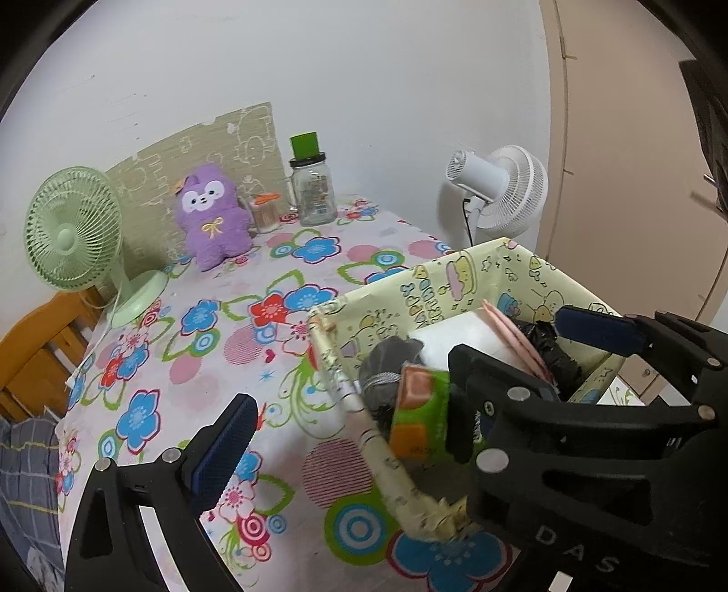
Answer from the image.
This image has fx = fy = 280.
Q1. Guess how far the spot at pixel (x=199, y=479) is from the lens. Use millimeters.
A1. 61

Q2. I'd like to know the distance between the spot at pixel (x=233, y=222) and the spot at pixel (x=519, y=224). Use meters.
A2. 0.664

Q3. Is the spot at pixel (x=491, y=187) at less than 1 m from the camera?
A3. Yep.

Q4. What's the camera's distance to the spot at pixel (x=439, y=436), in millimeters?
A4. 143

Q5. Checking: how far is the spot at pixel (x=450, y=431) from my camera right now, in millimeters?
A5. 144

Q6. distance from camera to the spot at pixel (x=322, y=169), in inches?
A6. 18.6

